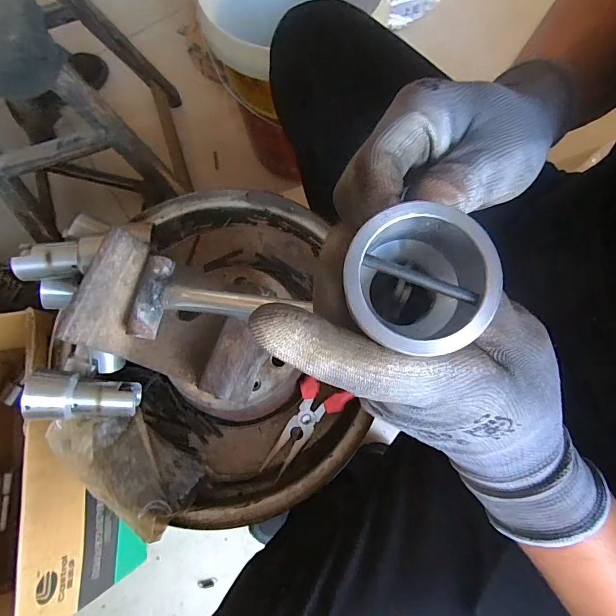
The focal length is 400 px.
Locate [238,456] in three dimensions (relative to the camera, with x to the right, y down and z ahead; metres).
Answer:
(-0.072, 0.155, 0.421)

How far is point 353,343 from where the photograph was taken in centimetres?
13.3

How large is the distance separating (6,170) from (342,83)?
49.6 centimetres

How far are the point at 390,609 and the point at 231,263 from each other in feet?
1.160

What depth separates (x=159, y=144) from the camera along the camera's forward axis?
95.8 centimetres

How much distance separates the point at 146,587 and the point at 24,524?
1.042 feet

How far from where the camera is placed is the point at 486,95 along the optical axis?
17.9 centimetres

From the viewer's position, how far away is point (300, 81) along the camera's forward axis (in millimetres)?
458

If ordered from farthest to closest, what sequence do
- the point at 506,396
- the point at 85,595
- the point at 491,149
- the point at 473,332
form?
the point at 85,595
the point at 491,149
the point at 506,396
the point at 473,332

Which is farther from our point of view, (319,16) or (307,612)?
(319,16)

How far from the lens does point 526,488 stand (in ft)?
0.605

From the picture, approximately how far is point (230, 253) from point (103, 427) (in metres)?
0.226

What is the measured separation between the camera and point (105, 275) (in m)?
0.344

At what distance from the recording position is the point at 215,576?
0.704 meters

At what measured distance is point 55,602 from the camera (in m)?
0.474

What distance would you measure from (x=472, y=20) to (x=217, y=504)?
1232 millimetres

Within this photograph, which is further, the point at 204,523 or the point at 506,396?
the point at 204,523

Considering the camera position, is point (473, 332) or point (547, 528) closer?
point (473, 332)

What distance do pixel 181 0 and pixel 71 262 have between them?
1.003 meters

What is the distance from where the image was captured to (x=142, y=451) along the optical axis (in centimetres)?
40.5

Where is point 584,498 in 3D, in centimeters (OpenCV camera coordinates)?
(13.0, 8.9, 18.5)

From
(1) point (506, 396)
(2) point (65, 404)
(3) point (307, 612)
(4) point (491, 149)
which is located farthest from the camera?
(2) point (65, 404)

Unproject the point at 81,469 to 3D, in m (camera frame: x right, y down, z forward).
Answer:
(-0.224, 0.160, 0.403)
